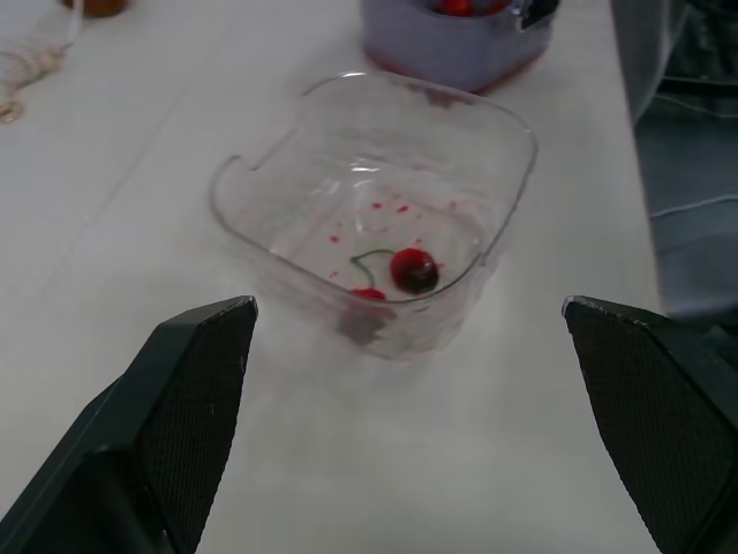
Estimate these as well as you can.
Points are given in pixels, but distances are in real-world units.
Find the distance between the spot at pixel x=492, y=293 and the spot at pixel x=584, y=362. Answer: 184 mm
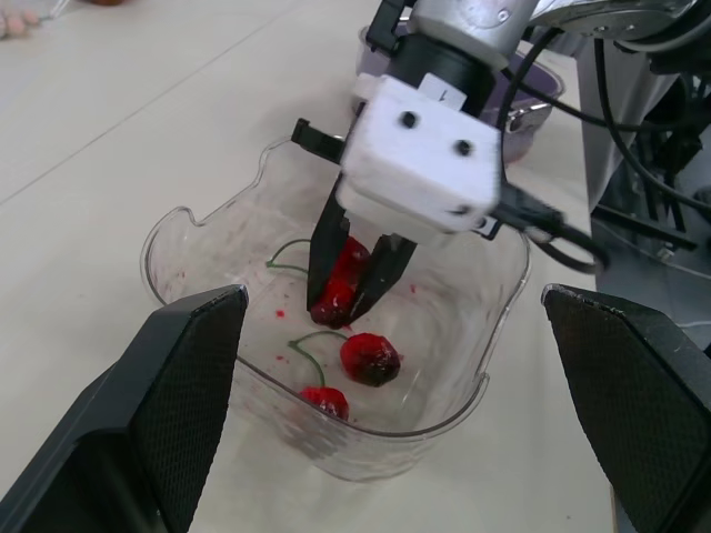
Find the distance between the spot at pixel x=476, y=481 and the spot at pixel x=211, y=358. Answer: 177 mm
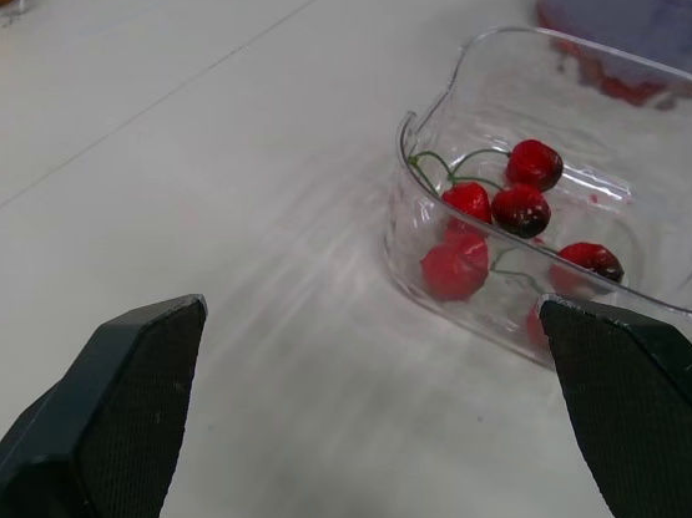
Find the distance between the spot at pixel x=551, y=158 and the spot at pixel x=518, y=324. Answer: 108 mm
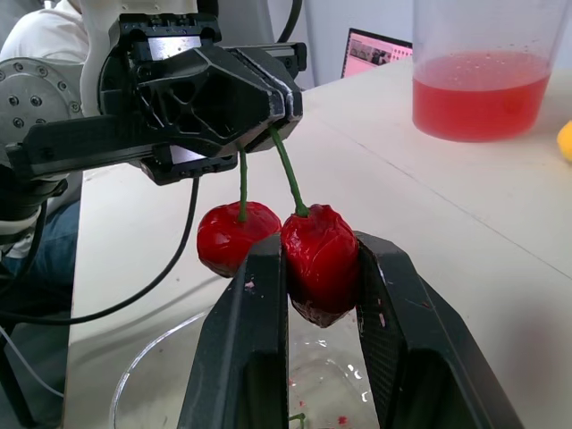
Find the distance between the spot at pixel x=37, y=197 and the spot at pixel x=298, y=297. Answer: 226 mm
